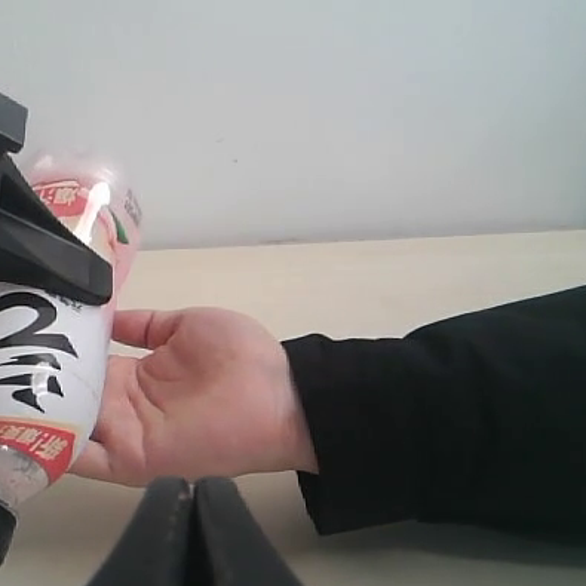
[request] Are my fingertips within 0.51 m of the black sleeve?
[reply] yes
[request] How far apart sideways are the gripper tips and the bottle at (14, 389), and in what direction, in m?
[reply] left: 0.056 m
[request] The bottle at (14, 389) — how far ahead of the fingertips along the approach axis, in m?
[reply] 0.113 m
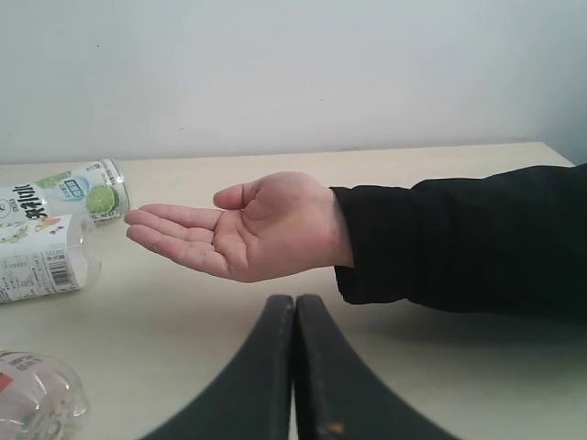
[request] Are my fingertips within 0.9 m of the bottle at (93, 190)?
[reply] yes
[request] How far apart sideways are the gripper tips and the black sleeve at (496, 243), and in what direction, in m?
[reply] right: 0.126 m
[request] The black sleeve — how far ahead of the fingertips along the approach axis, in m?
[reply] 0.152 m
